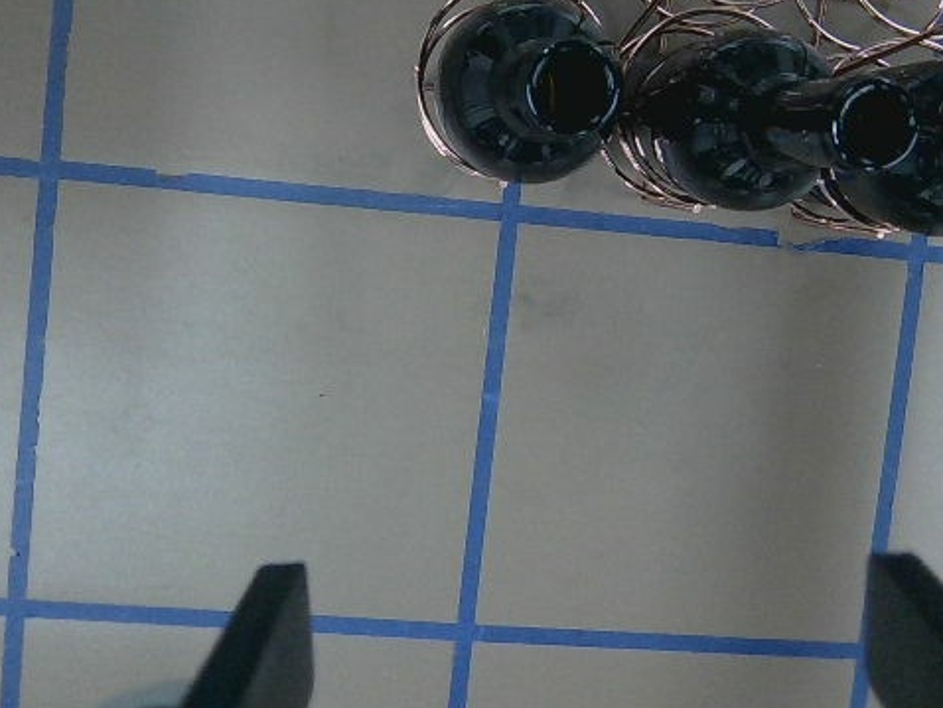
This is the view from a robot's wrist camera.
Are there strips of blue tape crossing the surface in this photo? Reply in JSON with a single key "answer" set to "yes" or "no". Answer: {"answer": "yes"}
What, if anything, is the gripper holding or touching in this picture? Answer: The gripper does not appear to be holding or touching anything.
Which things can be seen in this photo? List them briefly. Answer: Dark bottles, copper-coloured wire rack, blue tape lines, gripper fingers
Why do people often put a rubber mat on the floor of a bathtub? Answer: It gives the feet more grip so that people are less likely to slip.
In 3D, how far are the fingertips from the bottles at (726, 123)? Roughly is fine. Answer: roughly 21 centimeters
